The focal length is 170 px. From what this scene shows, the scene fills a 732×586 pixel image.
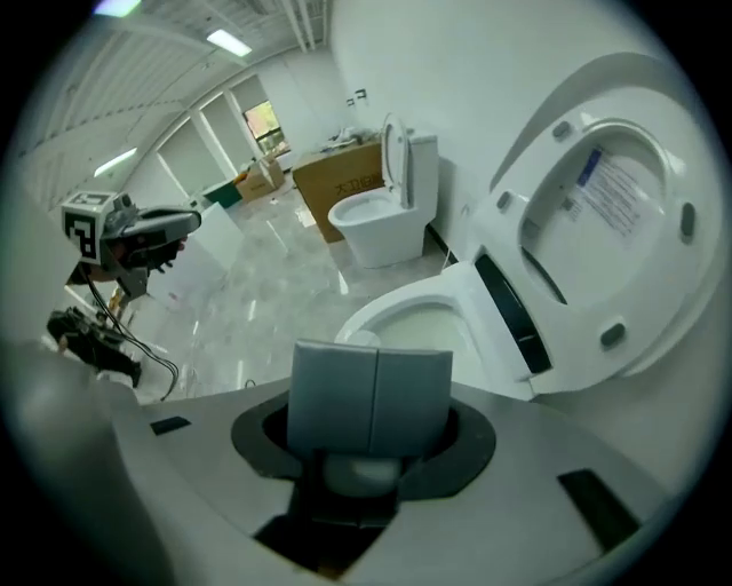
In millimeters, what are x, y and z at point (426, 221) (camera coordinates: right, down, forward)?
(330, -363, 882)

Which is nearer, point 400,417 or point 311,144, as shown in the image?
point 400,417

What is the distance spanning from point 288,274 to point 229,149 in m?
4.22

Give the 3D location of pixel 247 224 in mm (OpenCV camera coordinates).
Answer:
(-1788, -955, 2242)

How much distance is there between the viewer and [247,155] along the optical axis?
2964 mm

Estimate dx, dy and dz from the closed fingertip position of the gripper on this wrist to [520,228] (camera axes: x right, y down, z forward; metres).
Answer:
(0.313, -0.170, 0.156)

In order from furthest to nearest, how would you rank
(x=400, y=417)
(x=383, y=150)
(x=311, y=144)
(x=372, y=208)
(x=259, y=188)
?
(x=311, y=144) → (x=259, y=188) → (x=372, y=208) → (x=383, y=150) → (x=400, y=417)

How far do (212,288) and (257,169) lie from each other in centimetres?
255.6

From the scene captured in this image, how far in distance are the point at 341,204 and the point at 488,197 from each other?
0.89m

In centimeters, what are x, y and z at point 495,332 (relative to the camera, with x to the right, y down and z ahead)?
(30.2, 10.4, 34.0)

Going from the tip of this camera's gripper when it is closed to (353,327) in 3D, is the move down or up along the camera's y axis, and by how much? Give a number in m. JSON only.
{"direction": "down", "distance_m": 0.065}

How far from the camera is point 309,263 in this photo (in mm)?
1343

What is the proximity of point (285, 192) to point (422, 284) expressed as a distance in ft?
10.31

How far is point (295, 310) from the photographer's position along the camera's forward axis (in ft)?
3.60

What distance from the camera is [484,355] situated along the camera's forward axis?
1.163 feet

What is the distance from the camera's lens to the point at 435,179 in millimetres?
693

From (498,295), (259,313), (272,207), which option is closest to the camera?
(498,295)

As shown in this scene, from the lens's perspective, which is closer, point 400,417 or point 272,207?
point 400,417

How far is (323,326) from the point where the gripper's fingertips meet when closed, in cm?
92.8

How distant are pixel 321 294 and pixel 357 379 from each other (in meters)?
1.10

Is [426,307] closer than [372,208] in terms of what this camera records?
Yes

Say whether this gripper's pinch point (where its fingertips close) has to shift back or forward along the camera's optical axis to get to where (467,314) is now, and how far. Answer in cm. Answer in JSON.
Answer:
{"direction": "forward", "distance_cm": 31.3}

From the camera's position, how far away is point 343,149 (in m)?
0.98

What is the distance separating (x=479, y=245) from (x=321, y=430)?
475mm

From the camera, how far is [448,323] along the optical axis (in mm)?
563

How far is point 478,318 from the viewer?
1.290 ft

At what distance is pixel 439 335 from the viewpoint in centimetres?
58.5
